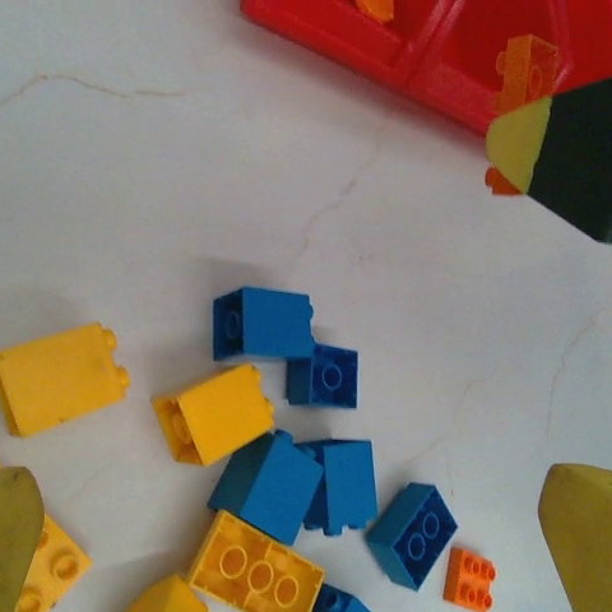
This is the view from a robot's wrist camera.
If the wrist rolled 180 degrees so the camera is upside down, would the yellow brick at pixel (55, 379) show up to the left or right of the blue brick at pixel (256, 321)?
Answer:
right
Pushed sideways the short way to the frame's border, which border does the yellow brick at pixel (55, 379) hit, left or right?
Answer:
left
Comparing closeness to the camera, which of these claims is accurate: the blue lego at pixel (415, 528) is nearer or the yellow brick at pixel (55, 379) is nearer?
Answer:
the yellow brick is nearer
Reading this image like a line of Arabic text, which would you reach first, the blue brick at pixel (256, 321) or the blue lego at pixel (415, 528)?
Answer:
the blue lego
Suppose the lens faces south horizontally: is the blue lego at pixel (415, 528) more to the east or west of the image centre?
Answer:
west
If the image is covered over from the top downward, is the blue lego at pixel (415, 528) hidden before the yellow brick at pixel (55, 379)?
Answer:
no
